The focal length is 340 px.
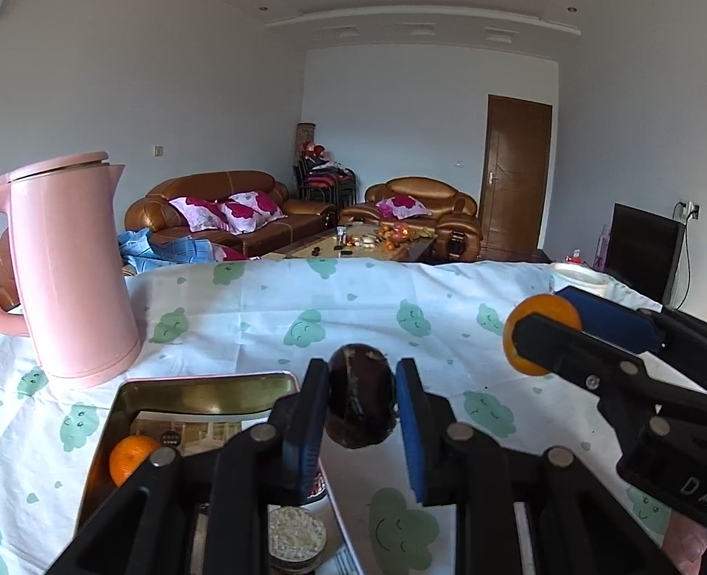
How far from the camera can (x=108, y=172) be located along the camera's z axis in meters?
0.257

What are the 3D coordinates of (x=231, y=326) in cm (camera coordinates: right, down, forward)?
(-15.2, 4.9, 39.4)

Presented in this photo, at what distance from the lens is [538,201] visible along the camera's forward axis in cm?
378.9

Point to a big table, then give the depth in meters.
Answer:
(273, 315), 0.413 meters

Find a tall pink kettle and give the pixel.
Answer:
(65, 266)

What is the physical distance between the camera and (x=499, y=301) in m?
0.477

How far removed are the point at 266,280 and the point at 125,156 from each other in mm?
2553

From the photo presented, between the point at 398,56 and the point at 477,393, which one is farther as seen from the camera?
the point at 398,56

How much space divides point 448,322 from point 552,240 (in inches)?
156.17

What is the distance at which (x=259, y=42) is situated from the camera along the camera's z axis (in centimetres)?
310.2

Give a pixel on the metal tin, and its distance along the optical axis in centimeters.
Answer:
(207, 394), 24.5 centimeters

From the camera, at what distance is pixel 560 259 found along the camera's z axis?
3320mm

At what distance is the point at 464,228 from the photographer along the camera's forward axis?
3265 mm

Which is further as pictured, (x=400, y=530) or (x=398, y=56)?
(x=398, y=56)

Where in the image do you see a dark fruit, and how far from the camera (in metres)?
(361, 403), 0.113 metres

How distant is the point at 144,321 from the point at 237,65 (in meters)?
3.698

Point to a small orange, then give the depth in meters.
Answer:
(129, 457), 0.157 meters

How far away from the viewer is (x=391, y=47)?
12.140ft

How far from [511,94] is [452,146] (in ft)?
3.682

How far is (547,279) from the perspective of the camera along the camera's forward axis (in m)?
0.517

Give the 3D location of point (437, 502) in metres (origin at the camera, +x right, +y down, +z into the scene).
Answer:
(0.020, 0.051, 0.066)

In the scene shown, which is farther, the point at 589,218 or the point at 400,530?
the point at 589,218
